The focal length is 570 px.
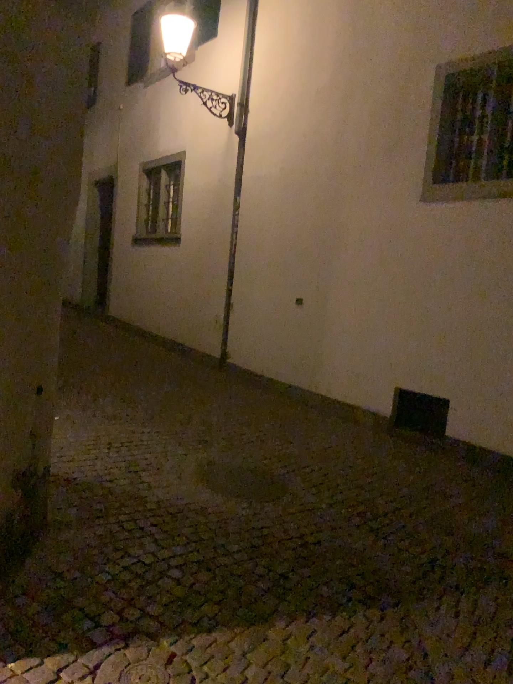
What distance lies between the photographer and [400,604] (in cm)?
297

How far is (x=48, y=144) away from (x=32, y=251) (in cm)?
53

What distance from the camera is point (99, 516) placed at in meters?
3.49

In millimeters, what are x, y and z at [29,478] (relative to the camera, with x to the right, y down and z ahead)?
(-1203, 765, 3027)

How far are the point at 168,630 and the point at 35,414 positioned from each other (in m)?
1.27

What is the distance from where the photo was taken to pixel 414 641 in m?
2.68

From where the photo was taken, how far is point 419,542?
3.65 m

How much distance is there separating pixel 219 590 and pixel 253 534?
0.68m

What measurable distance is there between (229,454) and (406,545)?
1.77 m

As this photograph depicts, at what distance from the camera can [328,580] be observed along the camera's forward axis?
10.2 ft

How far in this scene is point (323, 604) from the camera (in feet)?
9.47

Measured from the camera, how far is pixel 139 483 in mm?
4059

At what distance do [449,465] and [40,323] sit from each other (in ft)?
12.0

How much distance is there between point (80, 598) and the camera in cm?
266

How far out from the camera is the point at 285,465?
4816mm

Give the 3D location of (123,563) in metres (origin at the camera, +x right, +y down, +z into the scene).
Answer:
(-0.70, 1.21, 3.00)

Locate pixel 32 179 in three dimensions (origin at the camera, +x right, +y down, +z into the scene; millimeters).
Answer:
(-1073, -747, 2734)
